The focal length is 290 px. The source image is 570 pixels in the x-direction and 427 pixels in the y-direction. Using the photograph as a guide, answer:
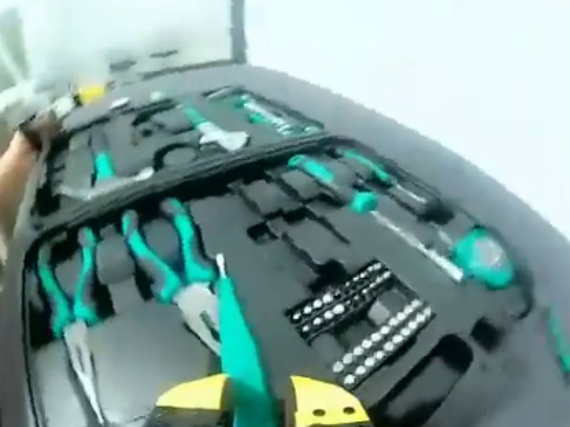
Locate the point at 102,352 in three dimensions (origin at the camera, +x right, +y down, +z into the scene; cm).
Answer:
(-10.3, 7.6, 12.6)

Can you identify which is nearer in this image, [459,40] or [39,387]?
[39,387]

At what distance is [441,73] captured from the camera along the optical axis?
0.42 meters

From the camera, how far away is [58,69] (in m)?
0.65

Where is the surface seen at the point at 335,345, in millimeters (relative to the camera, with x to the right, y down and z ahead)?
(28, 71, 145)

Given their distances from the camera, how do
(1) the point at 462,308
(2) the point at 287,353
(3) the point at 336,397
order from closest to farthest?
1. (3) the point at 336,397
2. (2) the point at 287,353
3. (1) the point at 462,308

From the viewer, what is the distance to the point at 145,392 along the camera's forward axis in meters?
0.11

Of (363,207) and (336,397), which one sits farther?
(363,207)

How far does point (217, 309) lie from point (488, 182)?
16.52 inches

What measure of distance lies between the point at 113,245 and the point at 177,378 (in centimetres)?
11.8

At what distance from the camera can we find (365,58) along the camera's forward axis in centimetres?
55.2

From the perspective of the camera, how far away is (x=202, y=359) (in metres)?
0.13

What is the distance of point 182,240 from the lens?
20.1cm

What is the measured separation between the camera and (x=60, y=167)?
0.28 metres

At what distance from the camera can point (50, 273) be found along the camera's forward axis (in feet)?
0.53

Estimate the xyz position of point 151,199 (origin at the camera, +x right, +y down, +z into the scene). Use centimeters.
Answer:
(-11.7, -1.5, 23.7)

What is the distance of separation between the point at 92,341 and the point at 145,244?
3.34 inches

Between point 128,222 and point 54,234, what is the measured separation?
7.4 centimetres

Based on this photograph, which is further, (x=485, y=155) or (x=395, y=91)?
(x=395, y=91)

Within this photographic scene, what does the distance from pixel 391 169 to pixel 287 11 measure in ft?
2.18

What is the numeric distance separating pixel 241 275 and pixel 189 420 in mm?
114

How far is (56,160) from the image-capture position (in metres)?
0.30

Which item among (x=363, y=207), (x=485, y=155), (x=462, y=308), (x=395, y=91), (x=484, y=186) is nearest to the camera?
(x=462, y=308)
